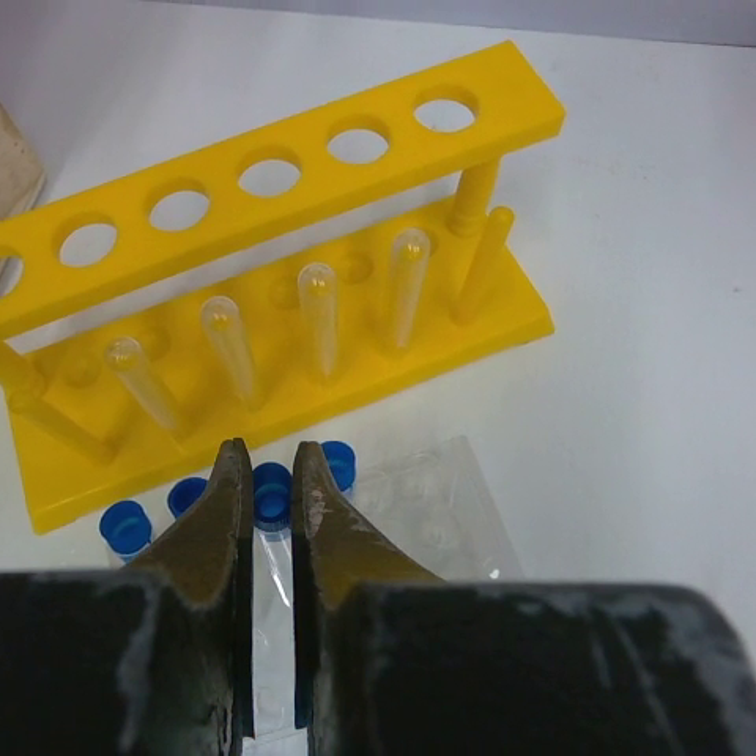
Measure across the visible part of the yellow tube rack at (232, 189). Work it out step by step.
True size ≈ 11.2 cm
Opposite edges: (198, 152), (300, 426)
Size in pixels = √((300 - 198)² + (426 - 152)²) = 292 px
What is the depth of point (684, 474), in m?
0.240
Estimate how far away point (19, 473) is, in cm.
25.1
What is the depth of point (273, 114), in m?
0.334
